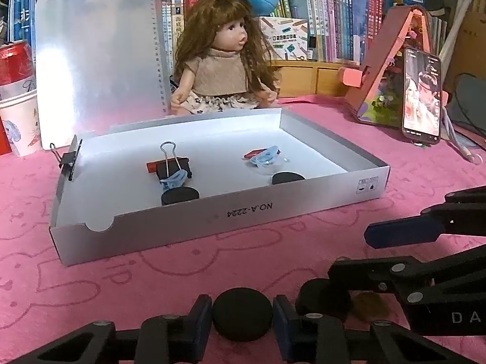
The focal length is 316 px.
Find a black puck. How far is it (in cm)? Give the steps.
Position in the image: (241, 313)
Edge pixels: (242, 287), (242, 342)
Size in pixels = 342 − 287 = 55 px
True size ≈ 3.0 cm
Depth = focal length × true size / size in pixels = 316 × 3.0 / 55 = 17.2 cm
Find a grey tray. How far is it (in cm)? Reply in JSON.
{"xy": [266, 213], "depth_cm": 24.8}
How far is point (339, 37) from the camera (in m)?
0.642
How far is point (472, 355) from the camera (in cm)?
14.9
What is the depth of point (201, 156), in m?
0.361
